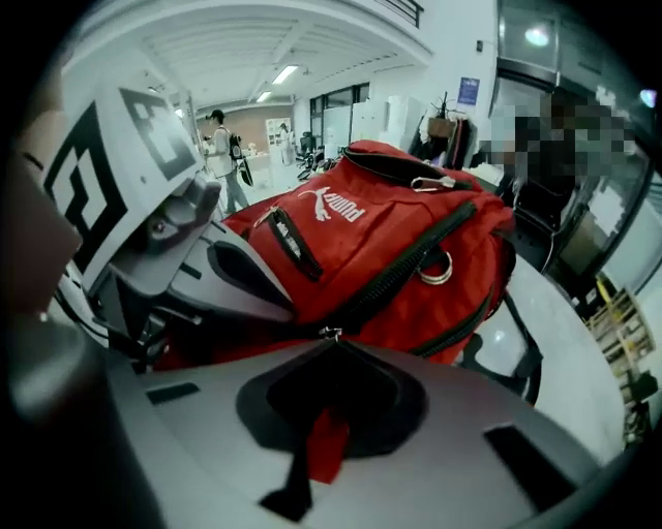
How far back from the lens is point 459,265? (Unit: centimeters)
about 10.7 cm

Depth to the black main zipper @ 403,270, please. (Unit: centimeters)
about 10.5 cm

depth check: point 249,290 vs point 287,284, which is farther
point 287,284

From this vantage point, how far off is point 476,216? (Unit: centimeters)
about 10.9 cm

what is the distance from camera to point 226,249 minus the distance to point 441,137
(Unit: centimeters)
about -139.9 cm

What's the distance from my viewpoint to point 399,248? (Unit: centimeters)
about 11.2 cm

